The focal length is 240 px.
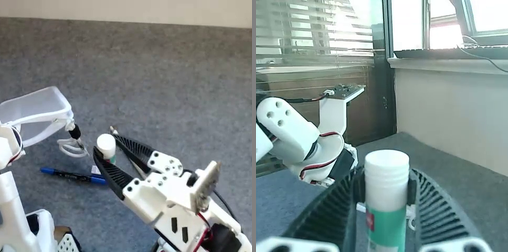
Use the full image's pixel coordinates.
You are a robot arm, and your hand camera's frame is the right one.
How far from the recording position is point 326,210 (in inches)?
3.69

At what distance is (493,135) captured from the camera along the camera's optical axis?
582 mm

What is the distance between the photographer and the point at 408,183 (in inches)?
4.66

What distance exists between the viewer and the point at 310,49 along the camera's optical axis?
0.684 m

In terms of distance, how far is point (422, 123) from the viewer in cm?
77.6

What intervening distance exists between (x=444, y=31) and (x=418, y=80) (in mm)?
196

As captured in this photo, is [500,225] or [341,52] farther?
[341,52]

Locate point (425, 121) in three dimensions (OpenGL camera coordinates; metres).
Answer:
(0.141, 0.015, -0.764)

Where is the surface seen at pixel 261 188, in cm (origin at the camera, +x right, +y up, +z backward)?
(-28.8, -15.0, -59.6)

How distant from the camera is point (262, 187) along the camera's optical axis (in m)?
0.598

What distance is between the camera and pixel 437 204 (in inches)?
3.73

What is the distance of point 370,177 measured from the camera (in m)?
0.115

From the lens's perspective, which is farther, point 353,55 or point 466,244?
point 353,55

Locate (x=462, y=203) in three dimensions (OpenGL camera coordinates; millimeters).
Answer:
(170, -164, -490)

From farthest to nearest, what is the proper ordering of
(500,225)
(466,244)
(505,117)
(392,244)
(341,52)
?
(341,52) > (505,117) > (500,225) > (392,244) > (466,244)

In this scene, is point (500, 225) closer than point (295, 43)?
Yes

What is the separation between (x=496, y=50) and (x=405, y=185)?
1.519ft

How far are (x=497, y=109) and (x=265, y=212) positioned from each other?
0.560 meters

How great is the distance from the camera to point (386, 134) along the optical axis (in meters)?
0.890

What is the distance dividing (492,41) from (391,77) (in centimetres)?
33.8

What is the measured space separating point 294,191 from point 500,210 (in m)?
0.456

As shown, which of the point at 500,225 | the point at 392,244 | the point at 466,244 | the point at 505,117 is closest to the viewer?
the point at 466,244
